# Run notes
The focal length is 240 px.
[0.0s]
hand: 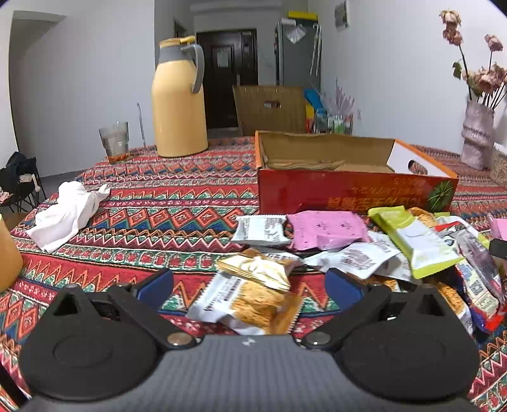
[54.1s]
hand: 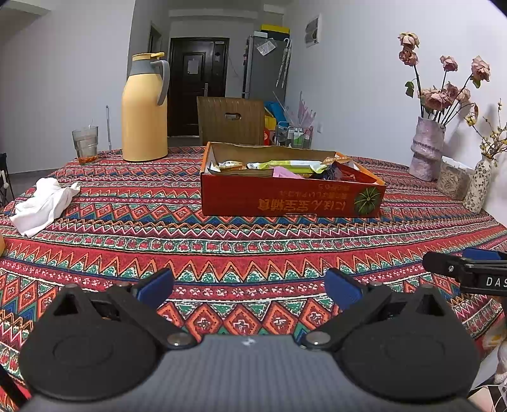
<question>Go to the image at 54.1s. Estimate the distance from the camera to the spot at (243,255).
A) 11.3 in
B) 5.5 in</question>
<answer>A</answer>
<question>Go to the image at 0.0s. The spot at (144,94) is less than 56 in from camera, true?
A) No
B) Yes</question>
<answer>A</answer>
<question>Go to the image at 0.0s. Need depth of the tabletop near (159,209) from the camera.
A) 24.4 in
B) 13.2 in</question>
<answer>B</answer>
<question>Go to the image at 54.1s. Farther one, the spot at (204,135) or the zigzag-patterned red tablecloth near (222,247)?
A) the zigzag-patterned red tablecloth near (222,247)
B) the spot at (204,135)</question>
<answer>B</answer>
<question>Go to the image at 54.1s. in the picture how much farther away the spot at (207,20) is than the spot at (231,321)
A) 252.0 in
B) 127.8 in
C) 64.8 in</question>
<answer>B</answer>
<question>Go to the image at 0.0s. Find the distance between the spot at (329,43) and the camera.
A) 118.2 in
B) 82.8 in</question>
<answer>B</answer>
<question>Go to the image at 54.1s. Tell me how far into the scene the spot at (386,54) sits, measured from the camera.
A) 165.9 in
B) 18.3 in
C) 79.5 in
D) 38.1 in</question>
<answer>D</answer>
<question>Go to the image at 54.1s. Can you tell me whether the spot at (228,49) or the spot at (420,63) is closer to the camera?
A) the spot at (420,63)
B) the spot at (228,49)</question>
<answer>A</answer>
